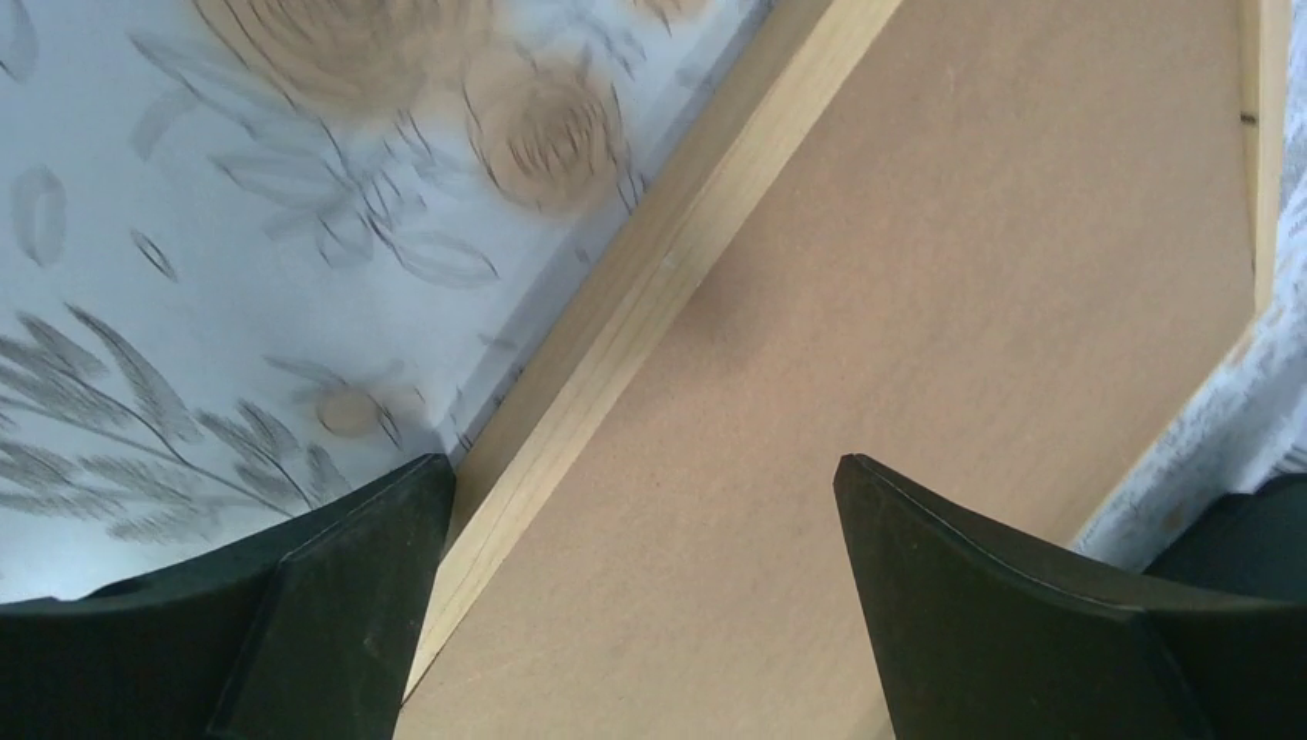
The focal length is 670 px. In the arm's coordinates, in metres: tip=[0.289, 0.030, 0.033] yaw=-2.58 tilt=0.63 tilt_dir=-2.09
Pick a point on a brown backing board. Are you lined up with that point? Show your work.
Brown backing board: at (968, 309)
Going straight down, the gripper lands at: (613, 425)
Error right in the image ≈ 0.134 m
Error up in the image ≈ -0.005 m (measured in the arm's xy plane; from this camera angle, the point appears above the landing spot)
Image right, in the arm's axes = (cos(yaw), sin(yaw)) = (cos(-2.58), sin(-2.58)) = (-0.846, -0.533)
Image up, in the arm's axes = (-sin(yaw), cos(yaw)) = (0.533, -0.846)
Move = error right * image right + error up * image up = 0.134 * (-0.846, -0.533) + (-0.005) * (0.533, -0.846) = (-0.116, -0.067) m
New position = tip + move = (0.289, 0.030) + (-0.116, -0.067) = (0.173, -0.037) m
Length of the move = sqrt((-0.116)^2 + (-0.067)^2) = 0.134 m
Lined up (within 0.02 m)? 0.134 >= 0.02, so no
